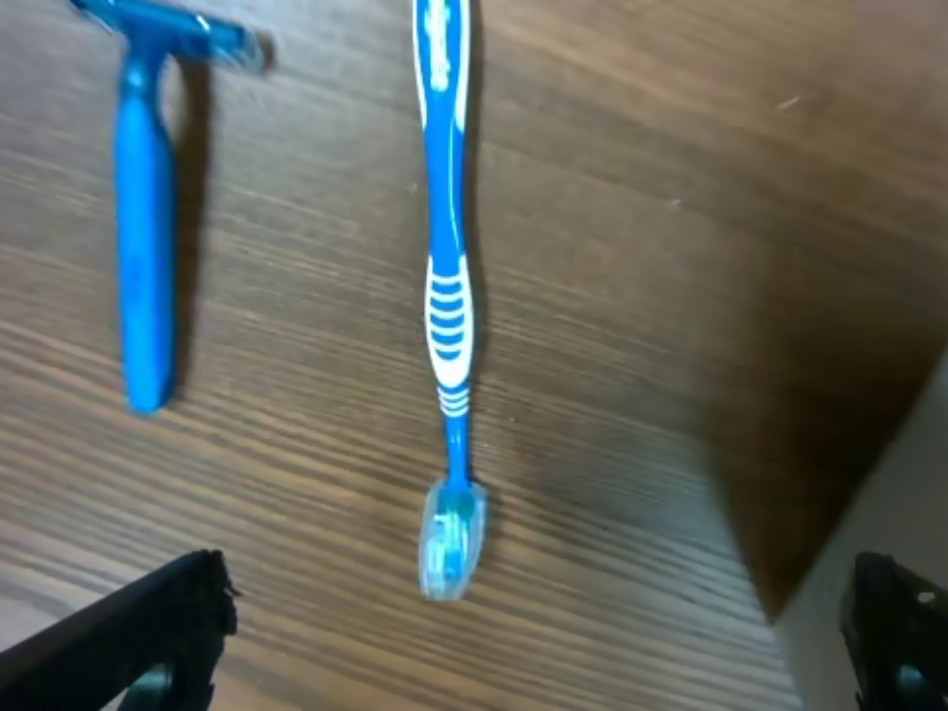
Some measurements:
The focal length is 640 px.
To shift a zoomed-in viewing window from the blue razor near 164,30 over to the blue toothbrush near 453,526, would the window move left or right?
Right.

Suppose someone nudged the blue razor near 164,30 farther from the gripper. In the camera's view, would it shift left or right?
Left.

